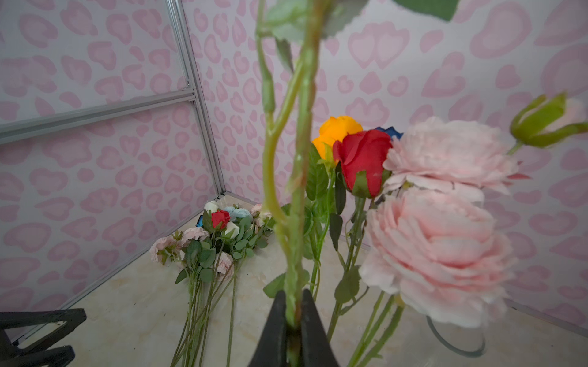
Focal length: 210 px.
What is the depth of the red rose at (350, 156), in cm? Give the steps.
Real span: about 4.6 cm
Endpoints: (333, 152), (381, 165)
Apparent span = sqrt((381 - 333)^2 + (165 - 152)^2) = 50 px
Distance = focal length * real span / apparent span = 210 * 4.6 / 50 = 19.3 cm
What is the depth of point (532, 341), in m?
0.418
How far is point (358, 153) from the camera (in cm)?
17.8
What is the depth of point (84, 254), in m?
0.594
